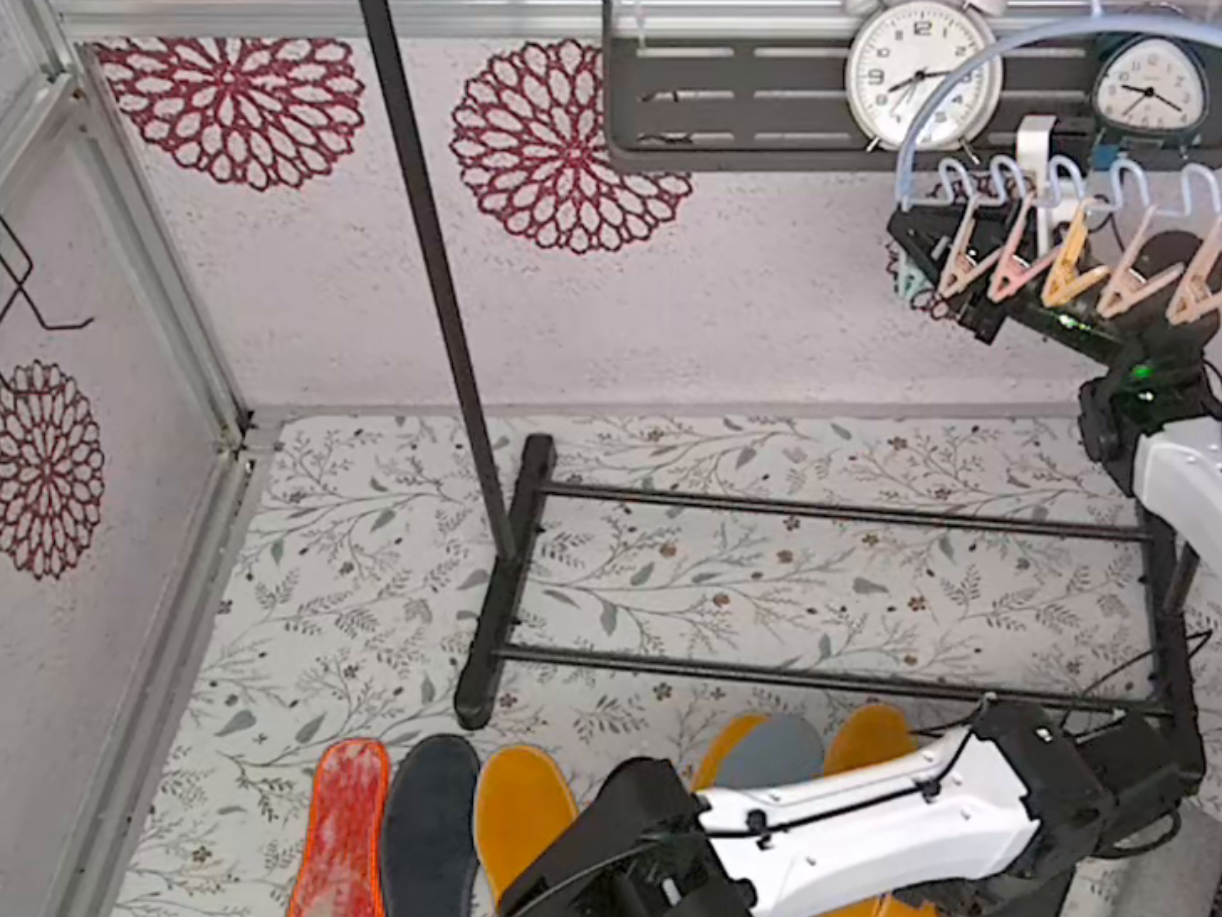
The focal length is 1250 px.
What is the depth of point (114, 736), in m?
1.06
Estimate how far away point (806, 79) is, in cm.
93.7
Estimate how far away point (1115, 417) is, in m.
0.83
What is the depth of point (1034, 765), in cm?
65.8
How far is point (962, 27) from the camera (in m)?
0.88
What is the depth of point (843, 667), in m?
1.05
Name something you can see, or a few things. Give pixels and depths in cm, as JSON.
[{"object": "grey felt roll", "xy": [1154, 906], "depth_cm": 88.3}]
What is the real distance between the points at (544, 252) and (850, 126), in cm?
33.3
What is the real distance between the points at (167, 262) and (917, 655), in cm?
74.9
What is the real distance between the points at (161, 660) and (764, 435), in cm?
58.3
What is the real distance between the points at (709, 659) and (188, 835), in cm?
42.6
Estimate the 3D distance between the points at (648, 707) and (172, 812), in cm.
37.5
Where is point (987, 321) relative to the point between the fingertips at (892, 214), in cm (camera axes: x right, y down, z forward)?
6.2, 8.0, -2.6
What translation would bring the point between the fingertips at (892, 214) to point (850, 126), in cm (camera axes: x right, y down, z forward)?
-2.5, -8.3, 6.8
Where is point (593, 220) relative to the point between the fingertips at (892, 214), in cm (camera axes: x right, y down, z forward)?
-24.3, -5.7, 24.5
